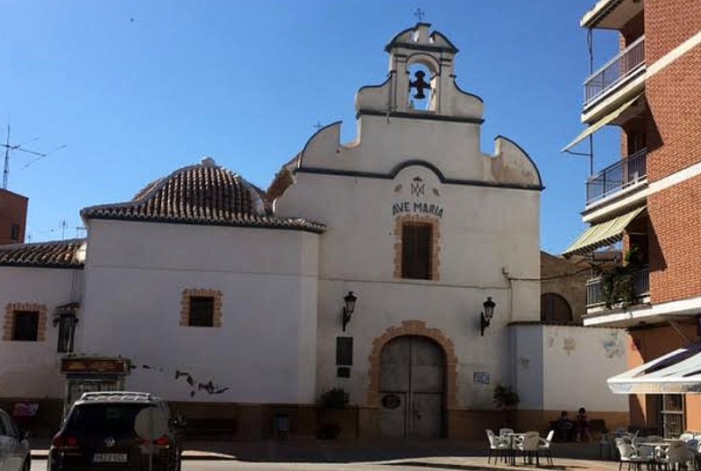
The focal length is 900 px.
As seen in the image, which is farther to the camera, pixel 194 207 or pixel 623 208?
pixel 194 207

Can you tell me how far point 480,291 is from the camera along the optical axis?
1172 inches

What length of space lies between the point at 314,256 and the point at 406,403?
5674mm

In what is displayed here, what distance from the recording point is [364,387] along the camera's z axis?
28.7m

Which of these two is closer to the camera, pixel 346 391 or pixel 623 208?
pixel 623 208

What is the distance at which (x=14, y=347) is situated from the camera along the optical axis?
27.6 meters

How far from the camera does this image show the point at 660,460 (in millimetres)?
18297

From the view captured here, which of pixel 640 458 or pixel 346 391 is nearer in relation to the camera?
pixel 640 458

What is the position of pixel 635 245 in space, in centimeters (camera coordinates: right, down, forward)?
(763, 27, 2412)

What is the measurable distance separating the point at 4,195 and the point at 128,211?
3229 centimetres

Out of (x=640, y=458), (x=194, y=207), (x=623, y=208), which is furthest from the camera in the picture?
(x=194, y=207)

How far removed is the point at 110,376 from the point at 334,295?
7.91 meters

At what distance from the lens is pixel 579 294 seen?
1448 inches

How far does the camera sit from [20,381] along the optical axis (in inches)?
1083

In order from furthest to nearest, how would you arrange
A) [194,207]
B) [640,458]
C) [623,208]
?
[194,207] > [623,208] > [640,458]

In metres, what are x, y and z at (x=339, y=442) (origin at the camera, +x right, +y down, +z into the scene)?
(-0.33, 6.18, 26.91)

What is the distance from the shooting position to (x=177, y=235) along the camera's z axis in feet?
89.7

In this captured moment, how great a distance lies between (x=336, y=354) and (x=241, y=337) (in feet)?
10.5

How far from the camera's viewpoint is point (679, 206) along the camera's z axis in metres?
21.0

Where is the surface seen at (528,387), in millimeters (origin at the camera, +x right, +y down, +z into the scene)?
(5707, 4866, 28875)

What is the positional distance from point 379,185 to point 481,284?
4.69 m

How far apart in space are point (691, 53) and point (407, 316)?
1232cm

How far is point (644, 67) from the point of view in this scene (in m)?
22.9
